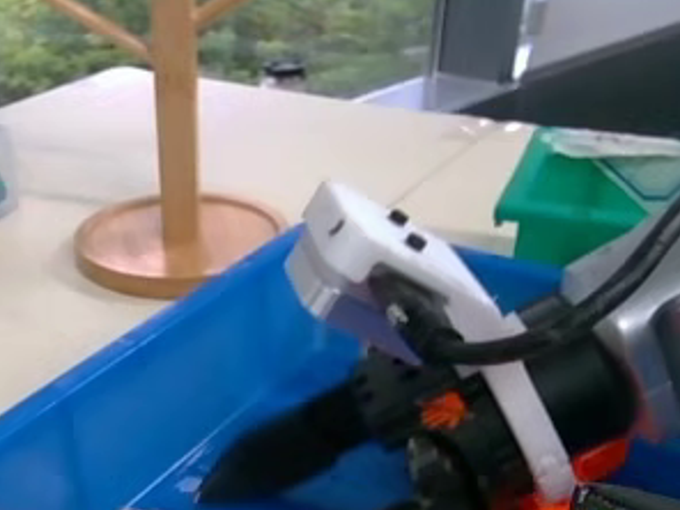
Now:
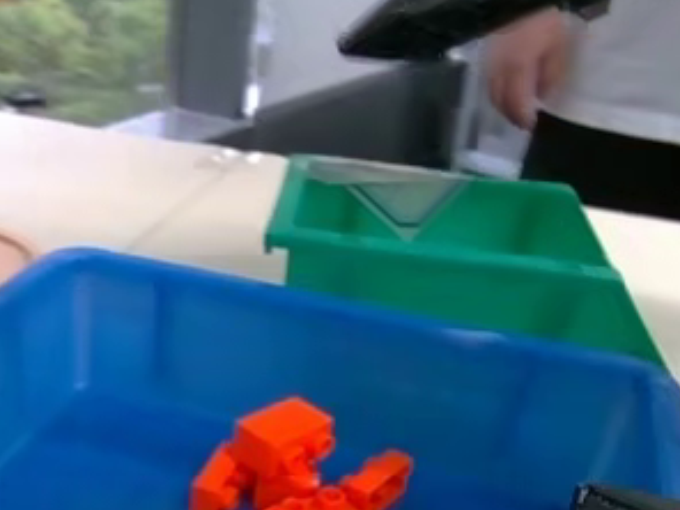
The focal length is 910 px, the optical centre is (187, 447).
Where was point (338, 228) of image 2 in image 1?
[577, 201]
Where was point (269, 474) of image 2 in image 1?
hidden
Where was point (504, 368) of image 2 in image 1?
out of view
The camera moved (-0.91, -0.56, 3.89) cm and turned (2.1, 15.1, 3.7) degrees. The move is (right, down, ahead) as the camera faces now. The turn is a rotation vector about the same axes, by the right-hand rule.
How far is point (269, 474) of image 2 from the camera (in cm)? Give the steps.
Match in image 1: hidden, so can't triangulate
Depth by eye ≈ 30.5 cm
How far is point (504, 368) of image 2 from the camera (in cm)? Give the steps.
Match in image 1: out of view, so can't triangulate
Depth by eye ≈ 32.2 cm
